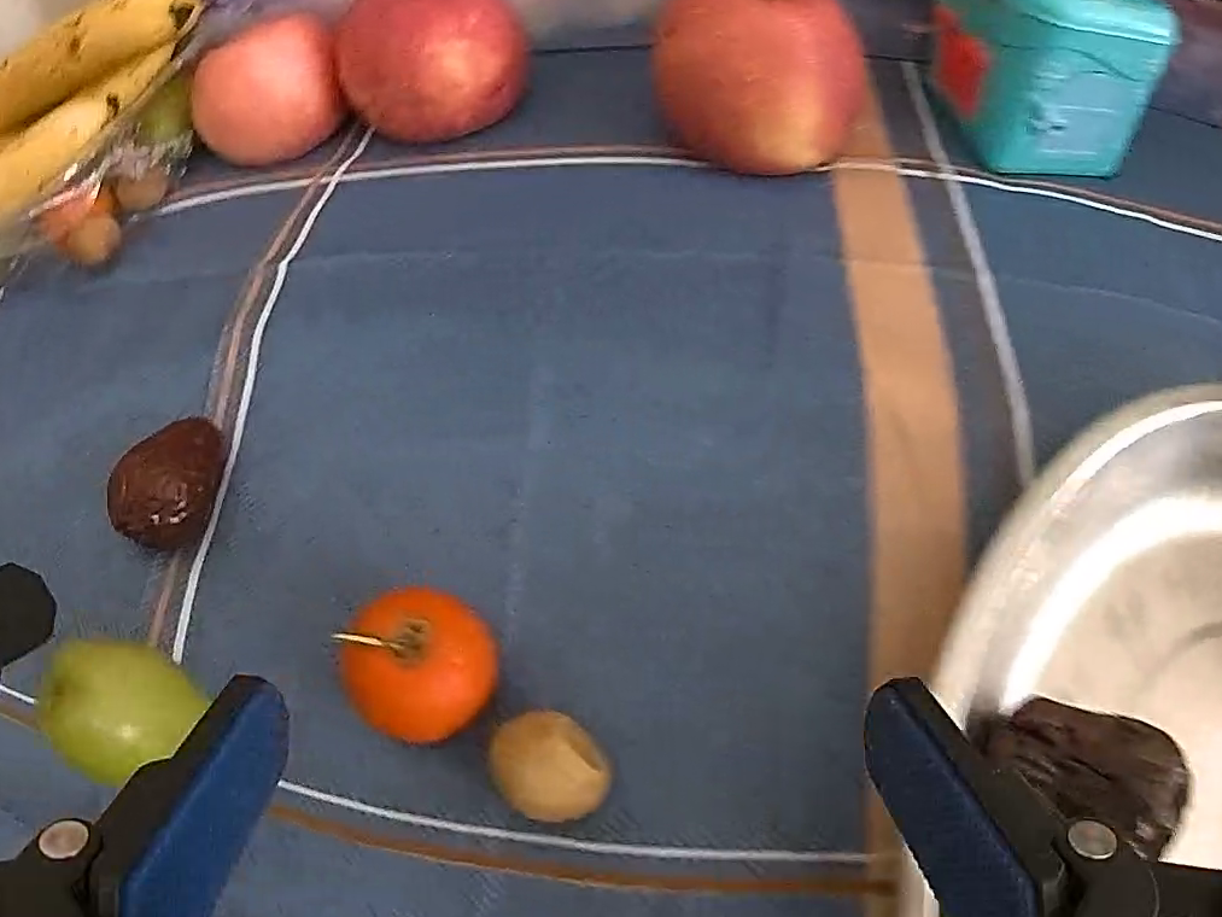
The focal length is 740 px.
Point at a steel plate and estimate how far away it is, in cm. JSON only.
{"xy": [1174, 577], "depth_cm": 15.1}
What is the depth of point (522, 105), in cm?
27.2
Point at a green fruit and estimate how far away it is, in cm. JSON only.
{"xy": [115, 702], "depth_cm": 14.0}
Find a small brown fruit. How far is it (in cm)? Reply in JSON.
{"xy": [162, 490], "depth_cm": 18.6}
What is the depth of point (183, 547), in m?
0.202
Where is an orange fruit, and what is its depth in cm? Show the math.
Position in the image: (416, 653)
Edges: (362, 608), (473, 719)
Apparent size = √((473 - 362)² + (719 - 608)²) = 157 px
Actual size ≈ 3.4 cm
Depth = focal length · actual size / apparent size = 740 · 3.4 / 157 = 16.0 cm
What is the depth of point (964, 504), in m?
0.167
